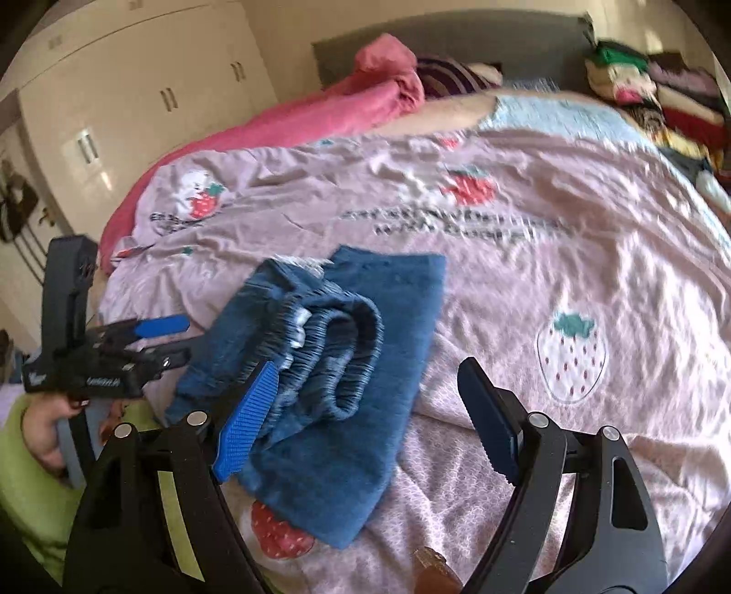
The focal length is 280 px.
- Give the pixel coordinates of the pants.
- [347, 366]
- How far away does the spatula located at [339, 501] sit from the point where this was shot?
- no spatula in view
